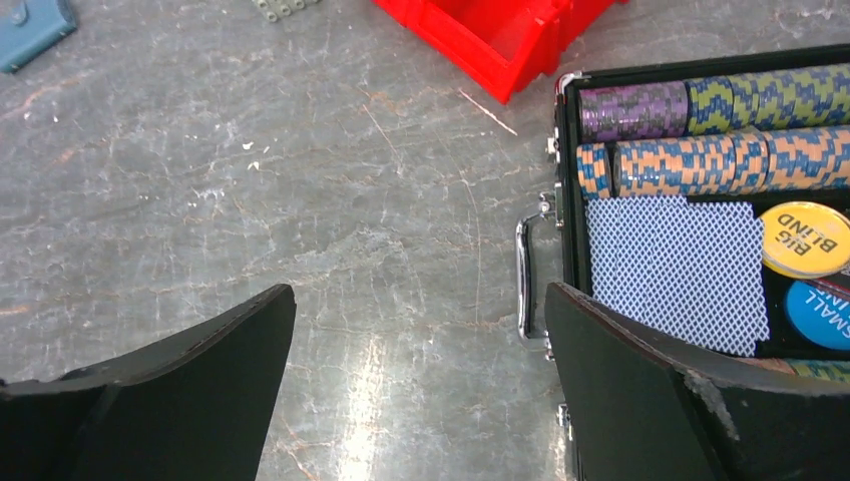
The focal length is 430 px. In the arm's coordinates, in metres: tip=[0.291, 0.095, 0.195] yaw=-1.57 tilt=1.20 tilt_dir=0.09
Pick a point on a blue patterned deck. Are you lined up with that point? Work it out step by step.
Blue patterned deck: pixel (677, 272)
Spot straight below the gripper: (480, 338)
Offset right in the picture ≈ 0.131 m
Offset up in the picture ≈ 0.036 m
Picture right, in the arm's axes = (cos(yaw), sin(yaw)) = (cos(-1.57), sin(-1.57)) = (0.001, -1.000)
Picture up, in the arm's axes = (-sin(yaw), cos(yaw)) = (1.000, 0.001)
Move = offset right × picture right + offset up × picture up = 0.131 × (0.001, -1.000) + 0.036 × (1.000, 0.001) = (0.036, -0.131) m
New position = tip + move = (0.291, 0.095) + (0.036, -0.131) = (0.327, -0.036) m
Distance to move = √(0.036² + (-0.131)²) = 0.136 m
Lined up (within 0.02 m)? 0.136 ≥ 0.02, so no
